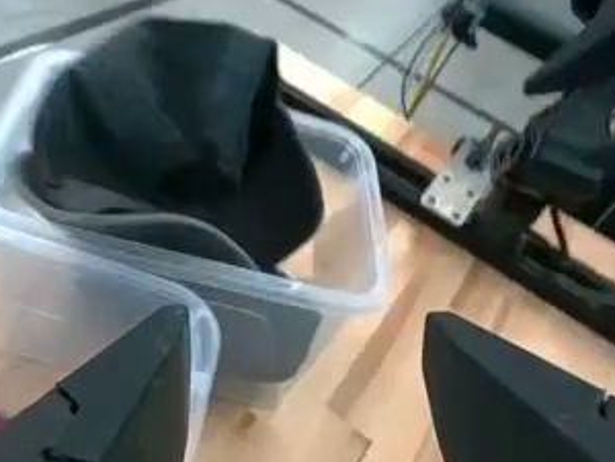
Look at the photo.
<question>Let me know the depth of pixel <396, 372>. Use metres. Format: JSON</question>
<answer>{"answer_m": 0.667}</answer>
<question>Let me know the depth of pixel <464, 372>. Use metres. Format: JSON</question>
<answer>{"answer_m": 0.093}</answer>
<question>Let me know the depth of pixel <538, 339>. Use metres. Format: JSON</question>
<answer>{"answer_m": 0.736}</answer>
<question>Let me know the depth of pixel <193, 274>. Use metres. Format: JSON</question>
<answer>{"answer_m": 0.440}</answer>
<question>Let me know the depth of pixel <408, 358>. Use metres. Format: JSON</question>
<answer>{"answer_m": 0.690}</answer>
